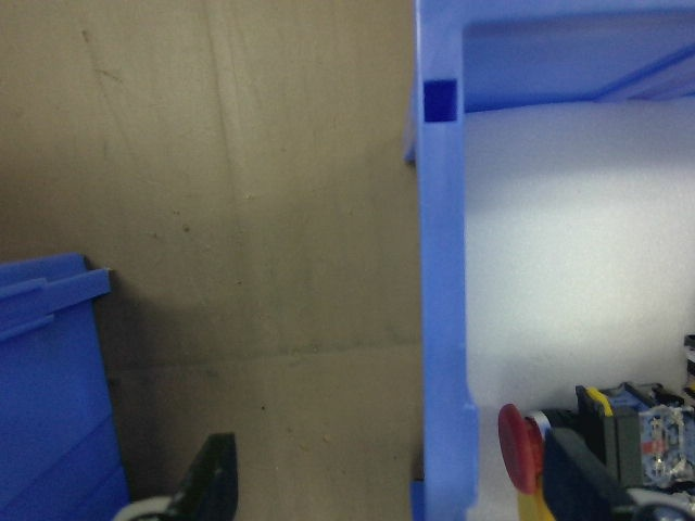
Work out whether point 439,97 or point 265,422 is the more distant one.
point 265,422

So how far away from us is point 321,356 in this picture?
28.1 cm

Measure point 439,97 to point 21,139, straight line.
25.4 cm

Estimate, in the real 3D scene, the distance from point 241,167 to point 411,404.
16.0 cm

